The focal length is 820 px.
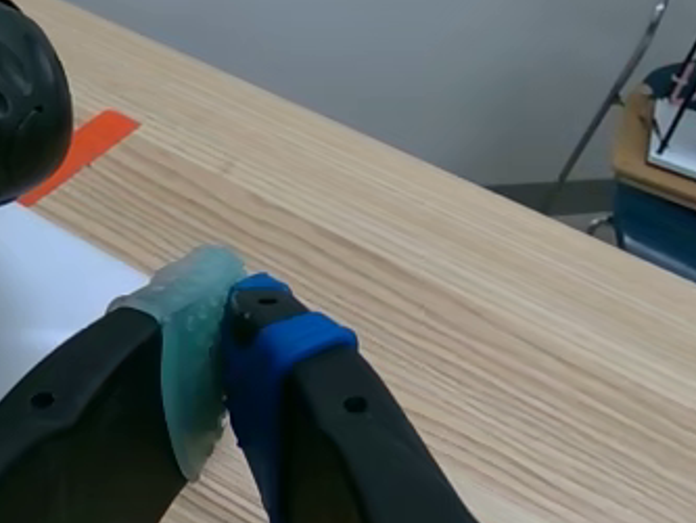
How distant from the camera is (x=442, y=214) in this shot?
1.256ft

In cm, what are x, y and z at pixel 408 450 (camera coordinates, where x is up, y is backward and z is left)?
(-1.9, -8.2, -0.6)

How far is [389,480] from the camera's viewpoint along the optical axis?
77 mm

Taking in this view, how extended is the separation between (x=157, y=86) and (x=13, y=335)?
225 mm

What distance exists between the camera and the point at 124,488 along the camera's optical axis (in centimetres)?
9.9

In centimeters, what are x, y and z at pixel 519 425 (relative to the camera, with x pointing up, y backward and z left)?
(-6.0, -30.2, -6.3)

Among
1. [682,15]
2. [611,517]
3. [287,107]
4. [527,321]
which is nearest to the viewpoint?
[611,517]

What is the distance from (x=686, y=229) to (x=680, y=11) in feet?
1.23

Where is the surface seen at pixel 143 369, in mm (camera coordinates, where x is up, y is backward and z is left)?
(-13, -100, 26)

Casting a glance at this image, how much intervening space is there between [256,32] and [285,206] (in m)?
0.91

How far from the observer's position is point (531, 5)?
1183mm

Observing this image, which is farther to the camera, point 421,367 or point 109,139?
point 109,139

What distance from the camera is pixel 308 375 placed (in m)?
0.10

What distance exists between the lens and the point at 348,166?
398 millimetres

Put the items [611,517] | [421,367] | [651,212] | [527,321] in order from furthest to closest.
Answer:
[651,212]
[527,321]
[421,367]
[611,517]

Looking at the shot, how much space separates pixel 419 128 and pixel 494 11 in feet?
0.72

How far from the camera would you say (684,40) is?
1.19 metres

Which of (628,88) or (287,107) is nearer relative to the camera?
(287,107)

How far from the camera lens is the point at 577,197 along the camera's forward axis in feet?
4.38

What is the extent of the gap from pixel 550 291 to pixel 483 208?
0.06 metres

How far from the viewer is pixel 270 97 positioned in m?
0.43

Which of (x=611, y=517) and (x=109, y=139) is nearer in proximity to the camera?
(x=611, y=517)
